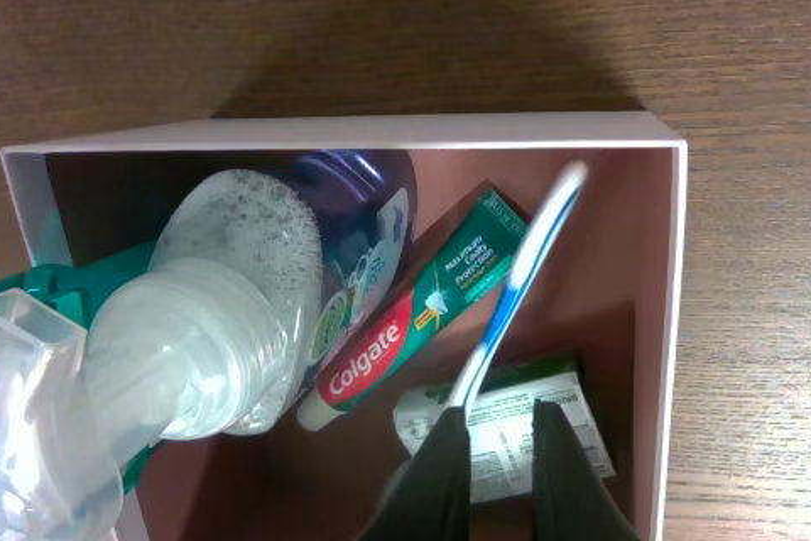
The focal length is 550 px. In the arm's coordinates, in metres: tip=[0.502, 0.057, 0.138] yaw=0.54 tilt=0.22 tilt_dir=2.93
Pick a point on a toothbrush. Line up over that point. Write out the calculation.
Toothbrush: at (556, 205)
Where the gripper would land: (543, 230)
Error right in the picture ≈ 0.005 m
Error up in the picture ≈ 0.010 m
Picture right, in the arm's axes = (cos(yaw), sin(yaw)) = (cos(0.54), sin(0.54)) = (0.858, 0.514)
Picture up, in the arm's axes = (-sin(yaw), cos(yaw)) = (-0.514, 0.858)
Move = error right * picture right + error up * picture up = 0.005 * (0.858, 0.514) + 0.010 * (-0.514, 0.858) = (-0.001, 0.011) m
Goal = tip + move = (0.502, 0.057) + (-0.001, 0.011) = (0.501, 0.068) m
Distance to move = sqrt((-0.001)^2 + 0.011^2) = 0.011 m
Lined up to begin with (within 0.02 m)? 0.011 < 0.02, so yes
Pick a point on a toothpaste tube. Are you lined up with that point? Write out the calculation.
Toothpaste tube: at (463, 273)
Where the gripper would land: (543, 230)
Error right in the picture ≈ -0.032 m
Error up in the picture ≈ -0.018 m
Picture right, in the arm's axes = (cos(yaw), sin(yaw)) = (cos(0.54), sin(0.54)) = (0.858, 0.514)
Picture up, in the arm's axes = (-sin(yaw), cos(yaw)) = (-0.514, 0.858)
Move = error right * picture right + error up * picture up = -0.032 * (0.858, 0.514) + (-0.018) * (-0.514, 0.858) = (-0.018, -0.032) m
Goal = tip + move = (0.502, 0.057) + (-0.018, -0.032) = (0.484, 0.025) m
Distance to move = sqrt((-0.018)^2 + (-0.032)^2) = 0.037 m
Lined up (within 0.02 m)? 0.037 >= 0.02, so no
